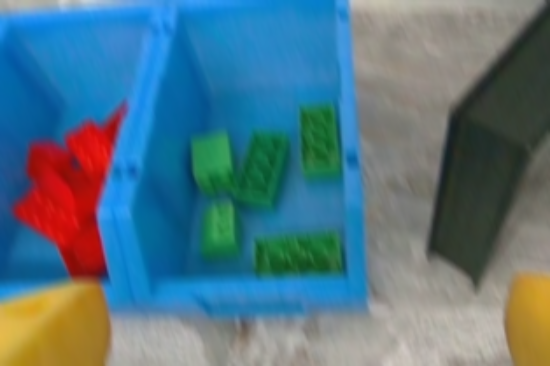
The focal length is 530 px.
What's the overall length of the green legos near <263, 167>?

Approx. 6.9 centimetres

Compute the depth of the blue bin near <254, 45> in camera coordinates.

Approx. 47.0 centimetres

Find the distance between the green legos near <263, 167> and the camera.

Approx. 44.4 centimetres

